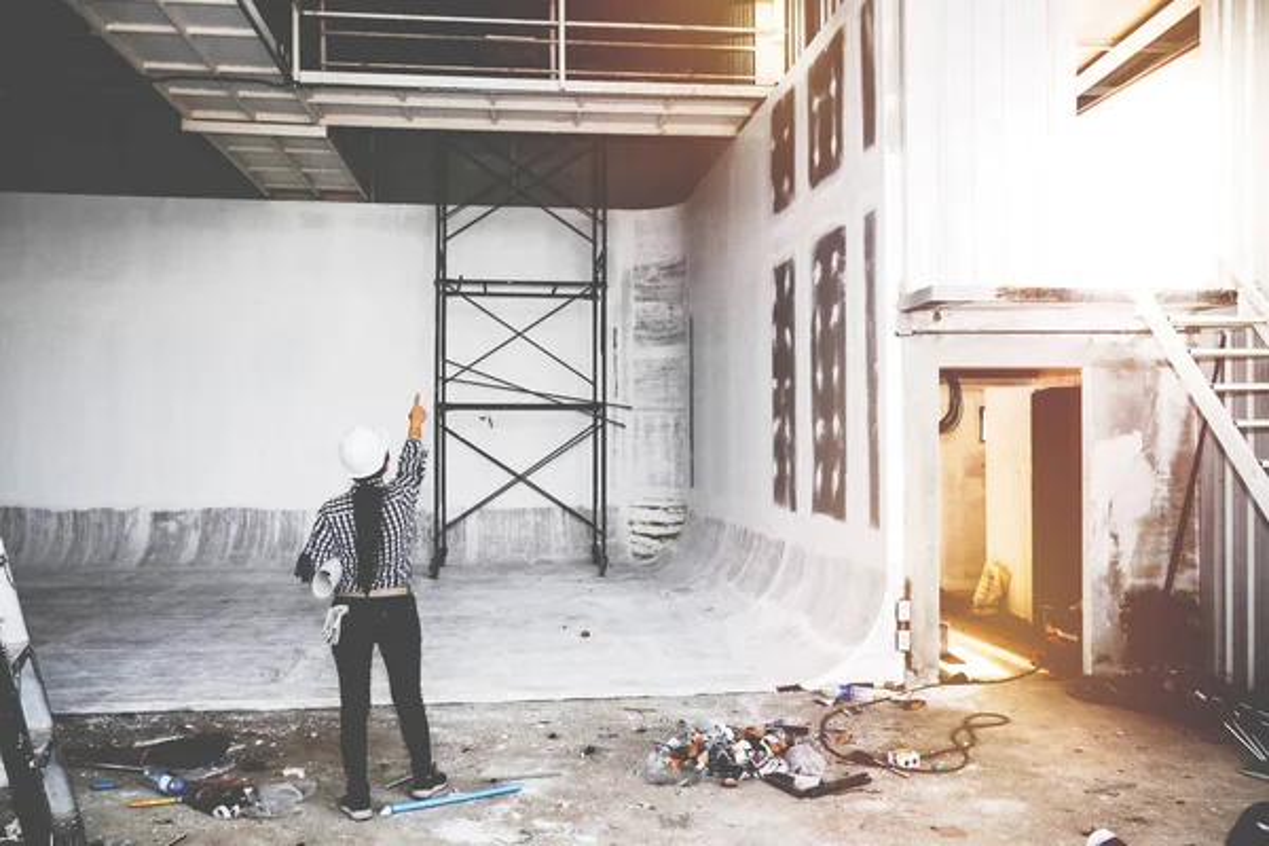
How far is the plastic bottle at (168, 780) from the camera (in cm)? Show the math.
Endpoints: (143, 774), (188, 789)
Actual size ≈ 23.6 cm
Size in the image = √((188 - 143)² + (789 - 774)²) = 47 px
Focal length ≈ 930 px
Distance = focal length · actual size / size in the image = 930 · 23.6 / 47 = 467.0 cm
